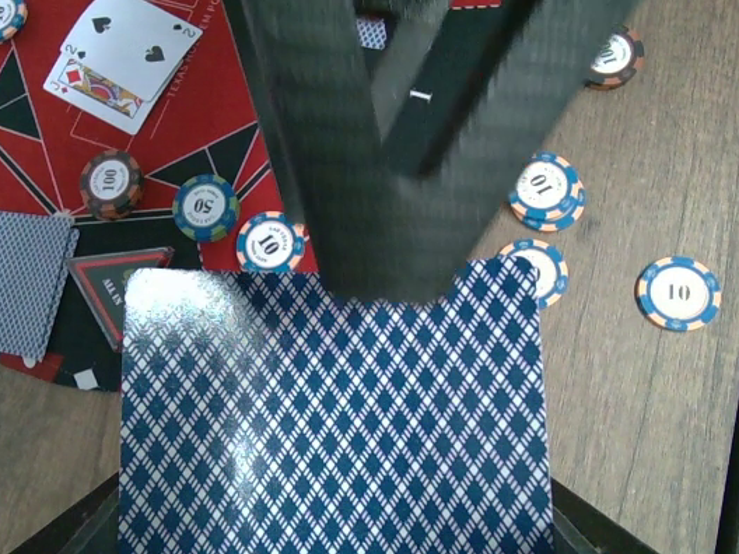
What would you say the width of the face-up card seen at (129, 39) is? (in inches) ~2.4 inches.
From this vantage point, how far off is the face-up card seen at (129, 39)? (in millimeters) ~370 millimeters.
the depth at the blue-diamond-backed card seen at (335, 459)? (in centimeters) ~7.6 centimeters.
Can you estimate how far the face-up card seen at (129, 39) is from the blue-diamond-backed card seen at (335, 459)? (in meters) ~0.379 meters.
